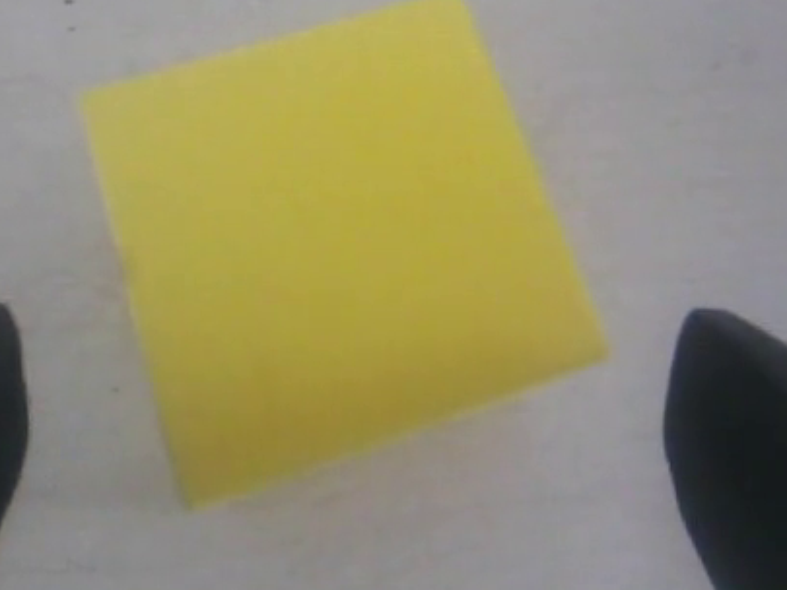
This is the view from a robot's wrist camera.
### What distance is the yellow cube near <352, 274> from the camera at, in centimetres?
About 12.9 centimetres.

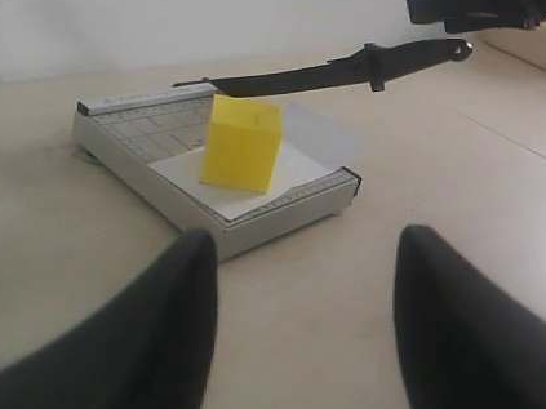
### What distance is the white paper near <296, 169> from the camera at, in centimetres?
About 59.9 centimetres.

